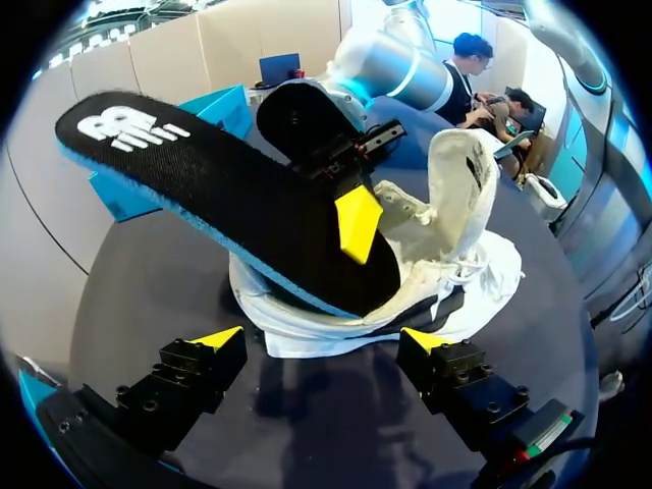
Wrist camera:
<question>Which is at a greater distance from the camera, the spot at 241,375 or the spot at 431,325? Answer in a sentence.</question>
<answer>Comparing how far the spot at 241,375 and the spot at 431,325 are from the camera, the farther is the spot at 241,375.</answer>
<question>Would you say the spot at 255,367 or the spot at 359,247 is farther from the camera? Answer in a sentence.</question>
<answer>Depth comparison of the spot at 255,367 and the spot at 359,247: the farther is the spot at 255,367.</answer>
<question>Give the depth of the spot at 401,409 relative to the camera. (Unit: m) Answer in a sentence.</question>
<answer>The spot at 401,409 is at a depth of 0.143 metres.</answer>
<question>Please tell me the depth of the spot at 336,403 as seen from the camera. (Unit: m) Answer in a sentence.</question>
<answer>The camera's distance to the spot at 336,403 comes out to 0.151 metres.</answer>
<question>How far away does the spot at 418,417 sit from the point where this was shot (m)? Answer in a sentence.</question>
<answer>The range from the camera to the spot at 418,417 is 0.135 metres.</answer>
